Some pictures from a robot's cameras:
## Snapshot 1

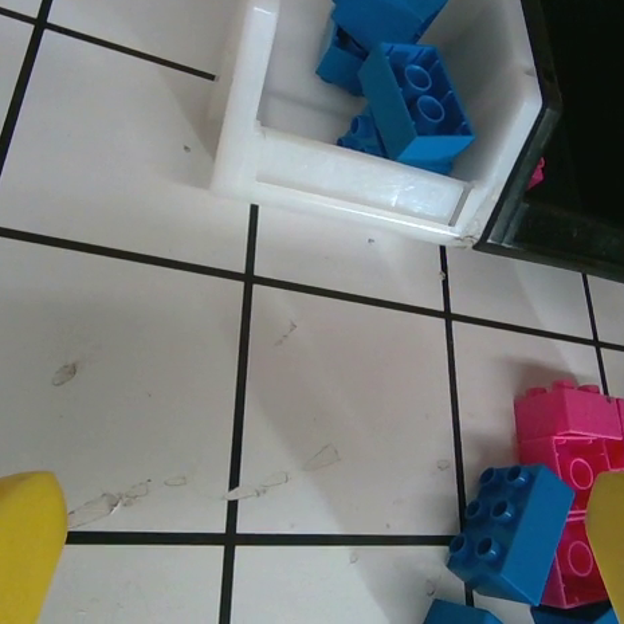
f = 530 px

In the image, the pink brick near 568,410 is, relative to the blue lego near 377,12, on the right.
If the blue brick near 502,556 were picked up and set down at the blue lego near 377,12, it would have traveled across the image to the left.
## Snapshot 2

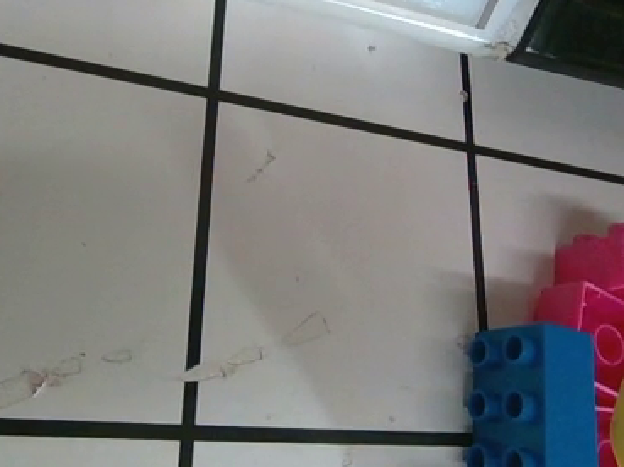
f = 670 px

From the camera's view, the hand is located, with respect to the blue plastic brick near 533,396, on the left.
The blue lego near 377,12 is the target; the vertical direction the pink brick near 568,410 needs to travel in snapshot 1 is up.
